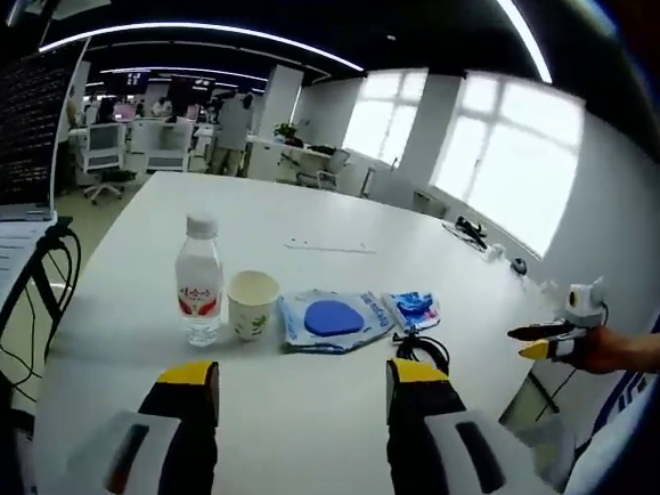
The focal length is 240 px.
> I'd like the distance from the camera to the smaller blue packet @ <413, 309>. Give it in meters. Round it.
0.46 meters.
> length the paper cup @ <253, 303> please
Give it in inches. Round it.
4 inches.
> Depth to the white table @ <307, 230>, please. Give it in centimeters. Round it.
70 centimeters.
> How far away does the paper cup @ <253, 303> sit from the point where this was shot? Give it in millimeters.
286 millimeters.
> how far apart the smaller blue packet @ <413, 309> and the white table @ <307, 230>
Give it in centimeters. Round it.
38 centimeters.
